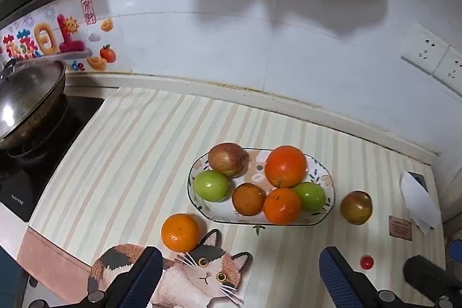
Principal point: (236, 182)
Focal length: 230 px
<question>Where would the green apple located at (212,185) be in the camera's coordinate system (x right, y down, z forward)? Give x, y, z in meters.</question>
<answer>-0.046, 0.000, 0.374</answer>
